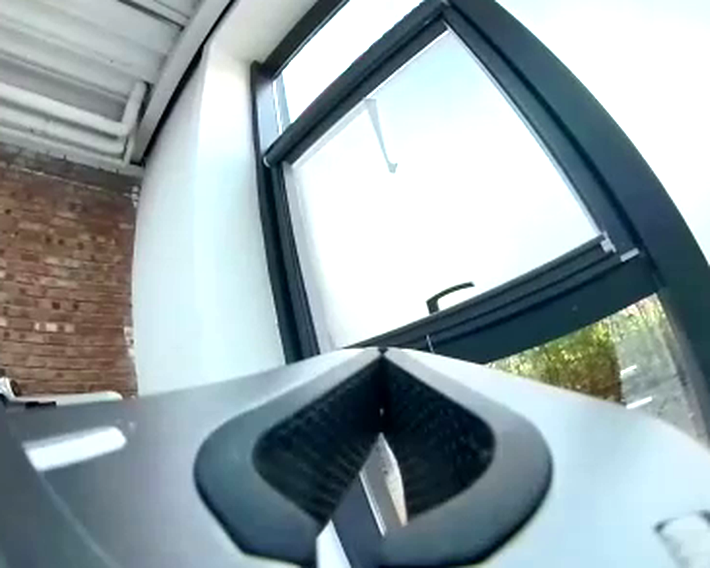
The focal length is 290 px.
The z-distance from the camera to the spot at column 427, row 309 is 68.2 cm.
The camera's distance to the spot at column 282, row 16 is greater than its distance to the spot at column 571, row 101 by 62.0 cm.
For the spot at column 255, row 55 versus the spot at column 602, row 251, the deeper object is the spot at column 255, row 55.
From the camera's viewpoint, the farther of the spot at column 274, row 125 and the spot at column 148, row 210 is the spot at column 148, row 210.
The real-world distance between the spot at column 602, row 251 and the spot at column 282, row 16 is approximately 152.6 cm.
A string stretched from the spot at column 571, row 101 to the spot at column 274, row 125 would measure 113.5 cm.
